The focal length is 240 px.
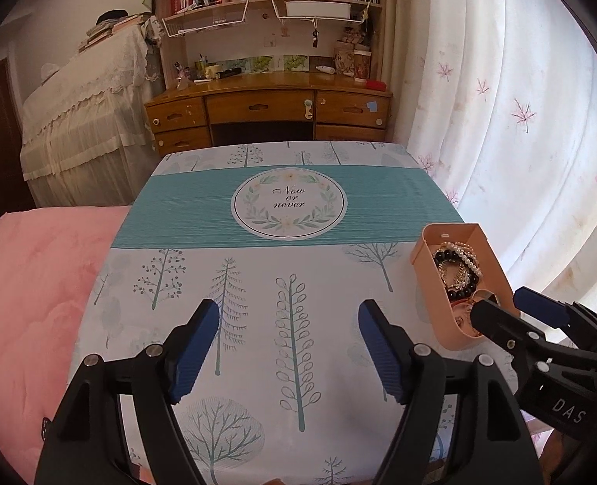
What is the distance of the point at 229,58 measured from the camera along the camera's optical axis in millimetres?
1128

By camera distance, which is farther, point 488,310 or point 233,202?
point 233,202

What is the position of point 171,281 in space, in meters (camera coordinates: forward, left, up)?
(0.296, 0.177, -0.055)

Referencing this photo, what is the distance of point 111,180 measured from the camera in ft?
3.445

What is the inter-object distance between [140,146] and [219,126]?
480 millimetres

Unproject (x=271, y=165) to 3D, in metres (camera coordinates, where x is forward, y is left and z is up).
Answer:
(0.495, 0.059, 0.166)

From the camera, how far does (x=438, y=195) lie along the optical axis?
43.9 centimetres

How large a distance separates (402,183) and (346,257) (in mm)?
245

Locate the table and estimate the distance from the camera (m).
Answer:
(218, 217), 0.383 m

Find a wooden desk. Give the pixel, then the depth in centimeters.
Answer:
(268, 112), 94.6 centimeters

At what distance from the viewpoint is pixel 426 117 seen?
2.048 feet

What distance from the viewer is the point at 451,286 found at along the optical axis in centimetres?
28.2

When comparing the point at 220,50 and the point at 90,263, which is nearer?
the point at 90,263

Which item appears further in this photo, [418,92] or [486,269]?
[418,92]

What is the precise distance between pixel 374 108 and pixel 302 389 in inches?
42.05

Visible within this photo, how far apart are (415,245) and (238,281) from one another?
0.819 ft

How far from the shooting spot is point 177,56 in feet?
3.176

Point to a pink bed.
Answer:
(35,287)

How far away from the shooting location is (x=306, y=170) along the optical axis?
48.2cm

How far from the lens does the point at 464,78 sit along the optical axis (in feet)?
1.265
